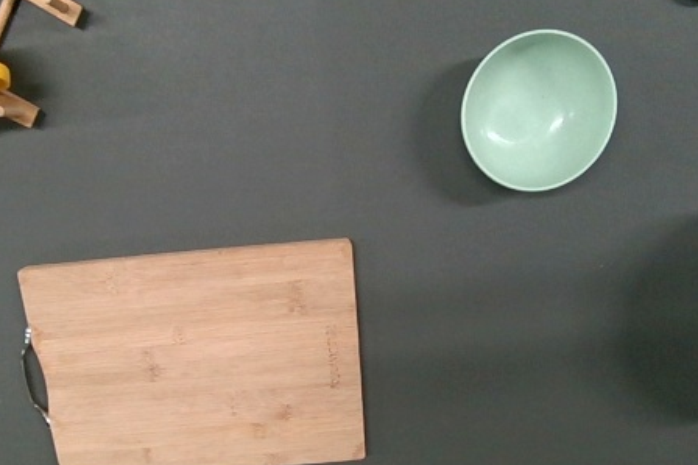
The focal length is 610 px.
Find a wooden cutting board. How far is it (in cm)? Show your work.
Position in the image: (193, 361)
Opposite edges: (44, 374), (357, 348)
Size in the image = √((357 − 44)² + (374 − 348)²) = 314 px
True size ≈ 32.5 cm
Depth = focal length × true size / size in the image = 610 × 32.5 / 314 = 63.1 cm
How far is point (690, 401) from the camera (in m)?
0.65
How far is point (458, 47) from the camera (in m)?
0.56
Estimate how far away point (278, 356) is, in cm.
61.7
